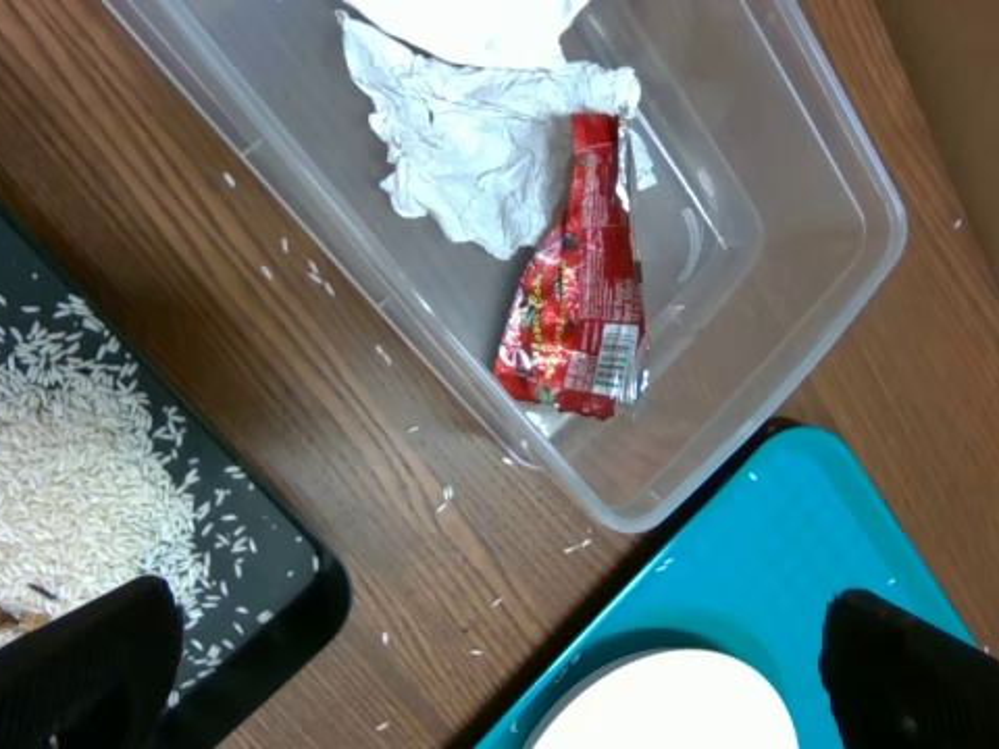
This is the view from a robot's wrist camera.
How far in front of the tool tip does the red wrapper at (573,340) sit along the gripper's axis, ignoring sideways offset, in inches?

8.6 in.

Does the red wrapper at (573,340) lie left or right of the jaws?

Pretty sure it's right.

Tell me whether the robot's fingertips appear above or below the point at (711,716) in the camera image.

The robot's fingertips appear above the point at (711,716) in the camera image.

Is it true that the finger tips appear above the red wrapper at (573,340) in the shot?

No.

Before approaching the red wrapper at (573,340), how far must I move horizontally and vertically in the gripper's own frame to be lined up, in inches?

Shift 1.3 in right and 2.0 in down.

